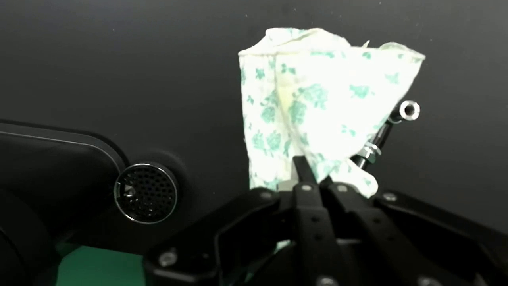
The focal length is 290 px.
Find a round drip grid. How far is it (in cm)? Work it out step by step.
Location: (145, 184)
Edges: (114, 193), (177, 193)
Size in pixels = 177 − 114 = 63 px
Physical size ≈ 8.9 cm
Depth = focal length × physical size / size in pixels = 290 × 8.9 / 63 = 41.0 cm
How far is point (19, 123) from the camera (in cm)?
42.5
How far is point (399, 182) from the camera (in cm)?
43.4
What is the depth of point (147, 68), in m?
0.40
